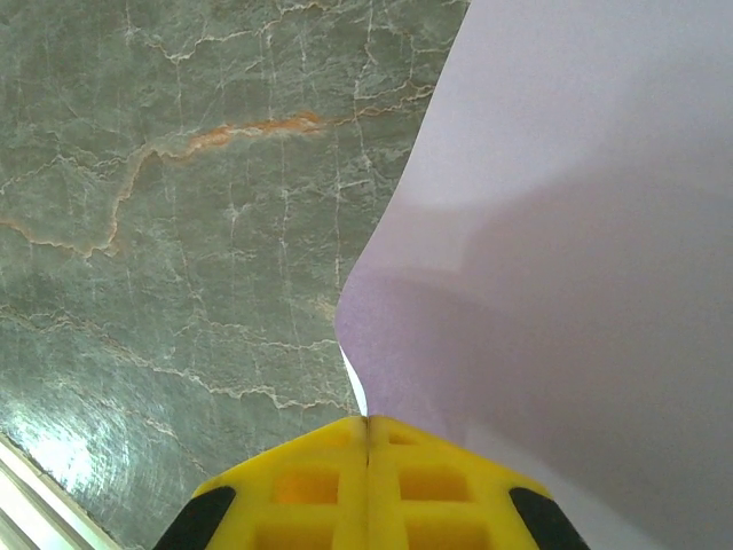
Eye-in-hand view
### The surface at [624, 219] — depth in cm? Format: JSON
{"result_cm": 8.9}

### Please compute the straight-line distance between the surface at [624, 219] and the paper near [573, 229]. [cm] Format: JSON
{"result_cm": 1.0}

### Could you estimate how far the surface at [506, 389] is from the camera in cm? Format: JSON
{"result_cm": 10.0}

